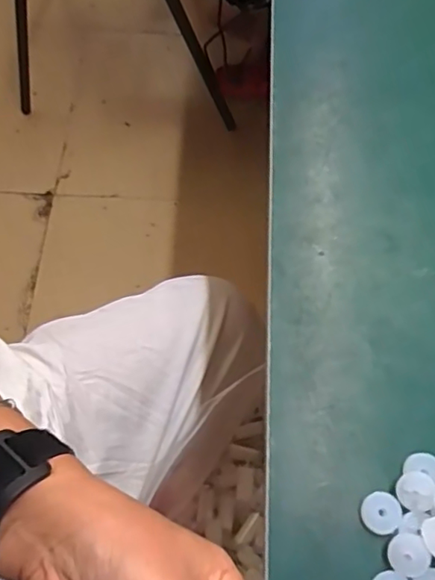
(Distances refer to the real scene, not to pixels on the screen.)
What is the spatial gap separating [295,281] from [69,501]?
185 millimetres

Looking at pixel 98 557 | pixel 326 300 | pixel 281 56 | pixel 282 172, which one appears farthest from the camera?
pixel 281 56

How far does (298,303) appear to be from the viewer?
35.0 cm

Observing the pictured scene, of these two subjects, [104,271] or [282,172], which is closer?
[282,172]

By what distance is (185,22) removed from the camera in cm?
125.6

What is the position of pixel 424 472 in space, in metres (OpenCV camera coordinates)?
(0.112, 0.099, 0.294)

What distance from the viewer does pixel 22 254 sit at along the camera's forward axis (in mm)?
1261

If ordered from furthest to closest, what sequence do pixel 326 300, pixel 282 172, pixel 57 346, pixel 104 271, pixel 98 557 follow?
pixel 104 271 > pixel 57 346 > pixel 282 172 > pixel 326 300 > pixel 98 557

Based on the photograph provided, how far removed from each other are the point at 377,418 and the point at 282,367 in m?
0.063

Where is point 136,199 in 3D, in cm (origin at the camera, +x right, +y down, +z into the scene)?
(-18.1, -20.0, 127.8)

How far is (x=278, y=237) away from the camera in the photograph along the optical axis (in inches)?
14.68

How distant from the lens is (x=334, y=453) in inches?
12.28

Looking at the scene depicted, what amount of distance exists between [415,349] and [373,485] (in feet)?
0.287

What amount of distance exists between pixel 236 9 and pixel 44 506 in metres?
1.146

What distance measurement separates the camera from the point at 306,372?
330mm

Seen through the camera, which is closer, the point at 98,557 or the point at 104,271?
the point at 98,557

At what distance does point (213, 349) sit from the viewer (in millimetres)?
591

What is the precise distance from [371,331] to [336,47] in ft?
0.759

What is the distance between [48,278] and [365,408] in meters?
1.044

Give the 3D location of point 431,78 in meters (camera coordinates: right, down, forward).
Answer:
(0.169, -0.165, 0.440)

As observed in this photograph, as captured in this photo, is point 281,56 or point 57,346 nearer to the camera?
point 281,56

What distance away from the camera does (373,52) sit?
438 millimetres

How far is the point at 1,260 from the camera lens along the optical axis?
4.145ft
